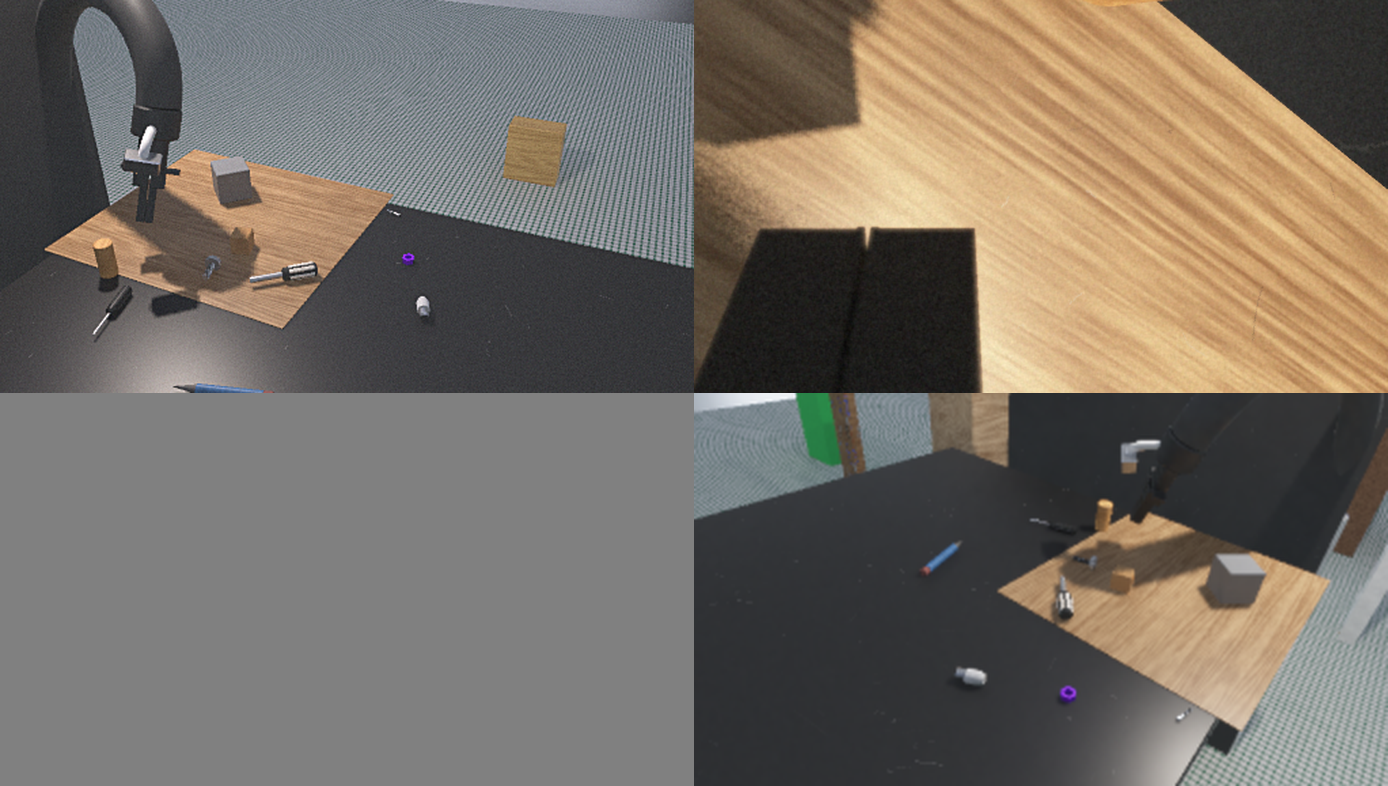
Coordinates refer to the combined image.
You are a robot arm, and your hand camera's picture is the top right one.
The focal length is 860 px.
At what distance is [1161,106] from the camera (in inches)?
6.81

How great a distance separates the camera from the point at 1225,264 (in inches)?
7.24

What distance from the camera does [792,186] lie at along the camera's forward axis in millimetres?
151

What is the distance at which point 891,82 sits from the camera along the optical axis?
154mm

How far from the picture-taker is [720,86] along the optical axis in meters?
0.14

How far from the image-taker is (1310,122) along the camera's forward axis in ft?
0.61

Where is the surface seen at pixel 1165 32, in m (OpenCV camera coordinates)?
(0.024, -0.032, 0.171)

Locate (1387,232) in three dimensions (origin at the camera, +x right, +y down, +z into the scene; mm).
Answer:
(76, 8, 197)

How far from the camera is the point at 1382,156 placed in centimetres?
19.5

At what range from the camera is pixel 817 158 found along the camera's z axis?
0.15 metres

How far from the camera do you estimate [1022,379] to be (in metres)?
0.17
